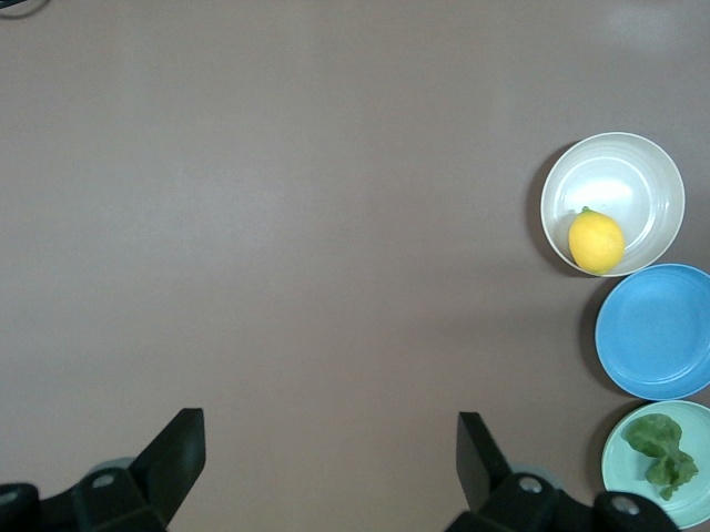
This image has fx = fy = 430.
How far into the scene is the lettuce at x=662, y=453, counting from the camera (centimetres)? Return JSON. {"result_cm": 61.2}
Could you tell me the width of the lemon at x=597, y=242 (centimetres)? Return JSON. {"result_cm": 7.5}
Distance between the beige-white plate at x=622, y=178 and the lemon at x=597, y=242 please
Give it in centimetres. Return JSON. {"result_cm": 11.8}
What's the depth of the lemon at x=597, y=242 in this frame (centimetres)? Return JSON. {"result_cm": 55.8}
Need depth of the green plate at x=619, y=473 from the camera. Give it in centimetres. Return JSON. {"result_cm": 63.4}
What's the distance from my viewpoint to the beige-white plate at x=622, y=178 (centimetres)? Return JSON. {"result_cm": 60.1}
